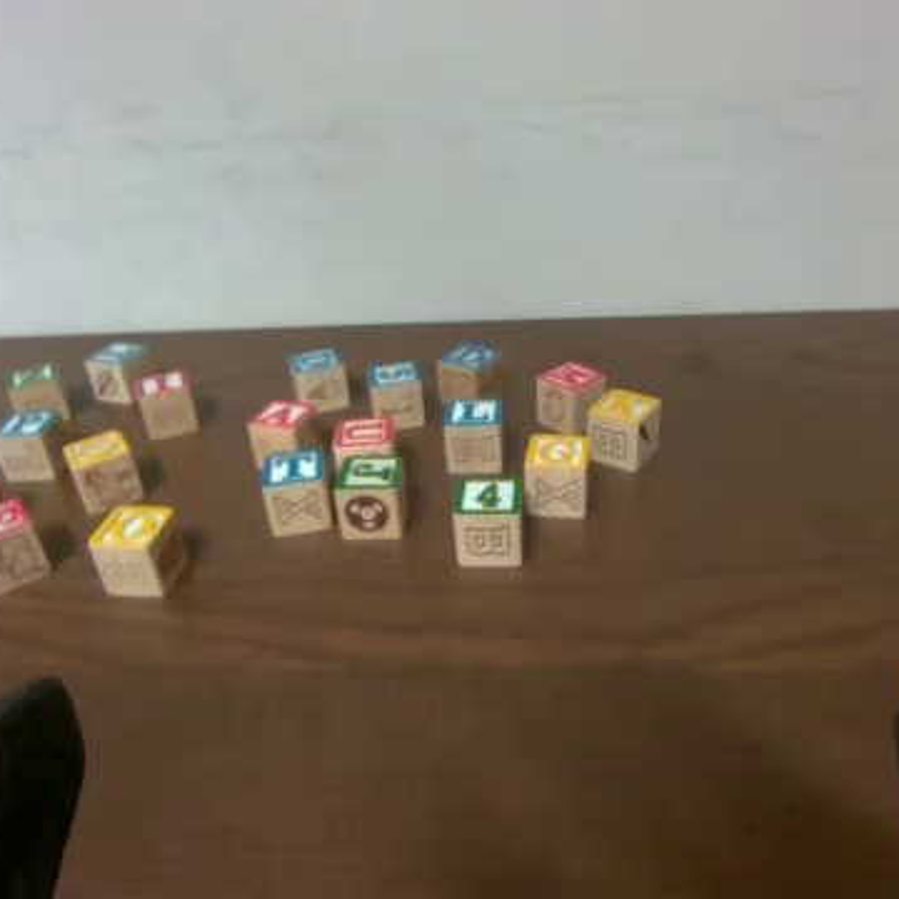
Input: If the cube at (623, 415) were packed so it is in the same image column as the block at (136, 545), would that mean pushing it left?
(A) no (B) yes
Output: B
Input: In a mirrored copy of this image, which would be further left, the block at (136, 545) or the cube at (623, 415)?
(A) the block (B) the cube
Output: B
